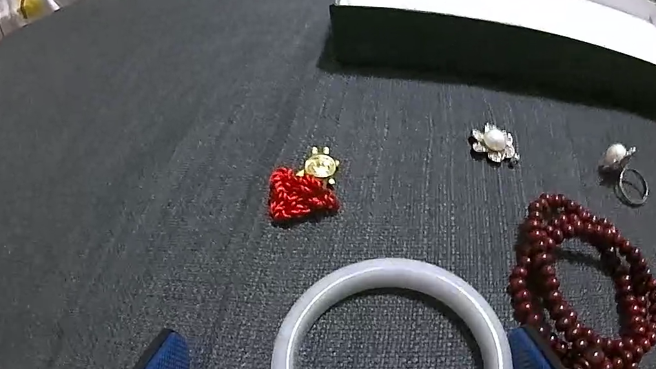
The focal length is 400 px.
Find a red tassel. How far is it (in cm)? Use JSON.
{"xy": [294, 197], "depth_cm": 14.1}
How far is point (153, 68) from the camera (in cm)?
21.6
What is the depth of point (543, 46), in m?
0.17
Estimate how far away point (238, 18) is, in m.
0.26
